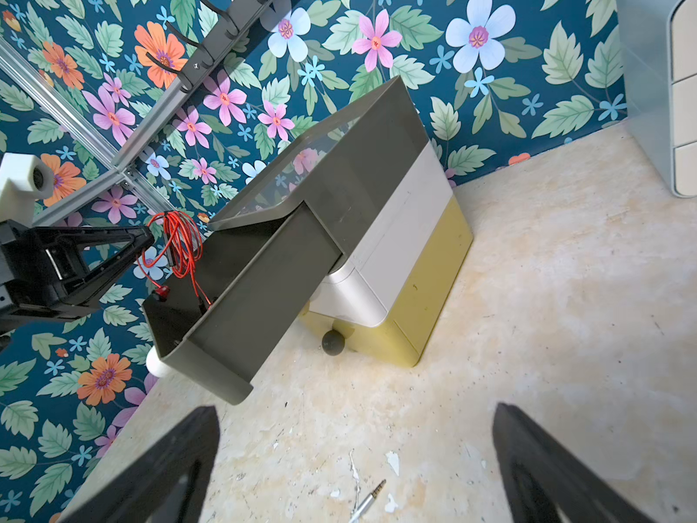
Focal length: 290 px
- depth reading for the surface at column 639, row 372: 21.0 centimeters.
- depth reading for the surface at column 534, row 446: 7.6 centimeters.
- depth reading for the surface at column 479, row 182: 48.9 centimeters.
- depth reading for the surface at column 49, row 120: 67.2 centimeters.
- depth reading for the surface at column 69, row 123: 68.8 centimeters.
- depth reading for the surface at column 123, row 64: 59.3 centimeters.
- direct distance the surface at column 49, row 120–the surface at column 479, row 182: 95.3 centimeters.
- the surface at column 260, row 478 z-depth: 33.7 centimeters.
